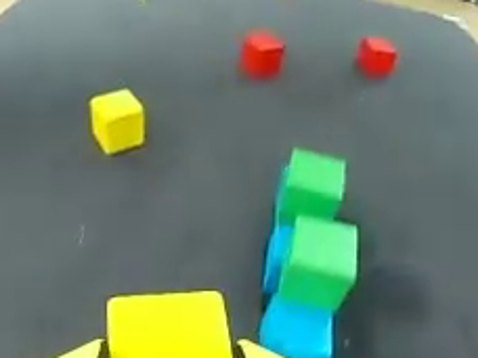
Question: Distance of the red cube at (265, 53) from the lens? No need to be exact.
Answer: 39 centimetres

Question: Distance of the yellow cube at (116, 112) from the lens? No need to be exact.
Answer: 30 centimetres

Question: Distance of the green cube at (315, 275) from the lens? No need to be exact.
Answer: 18 centimetres

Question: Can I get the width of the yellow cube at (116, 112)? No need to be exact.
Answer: 4 centimetres

